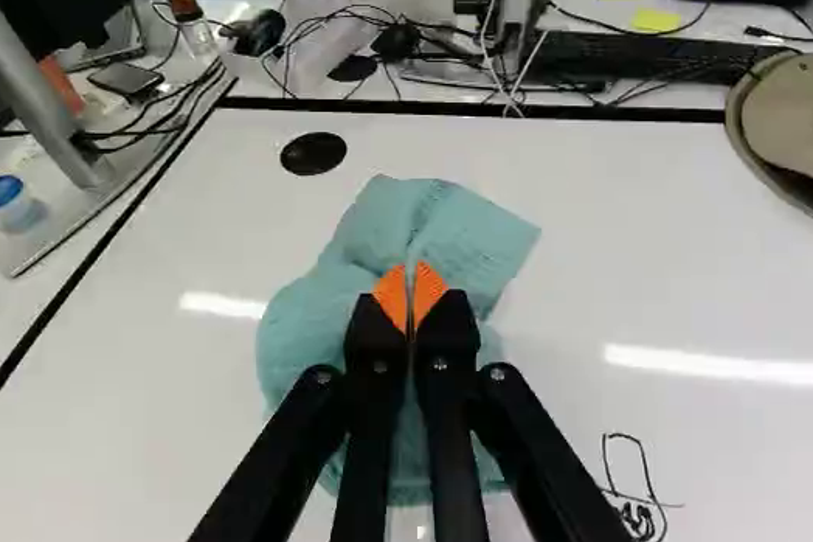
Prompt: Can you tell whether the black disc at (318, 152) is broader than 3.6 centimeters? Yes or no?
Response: Yes

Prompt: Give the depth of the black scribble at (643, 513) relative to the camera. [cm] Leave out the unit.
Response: 23.6

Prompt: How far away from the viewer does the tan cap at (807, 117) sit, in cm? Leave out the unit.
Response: 45.5

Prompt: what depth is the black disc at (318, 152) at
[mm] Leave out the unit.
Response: 484

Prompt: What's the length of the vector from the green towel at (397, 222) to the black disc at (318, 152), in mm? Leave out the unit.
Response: 306

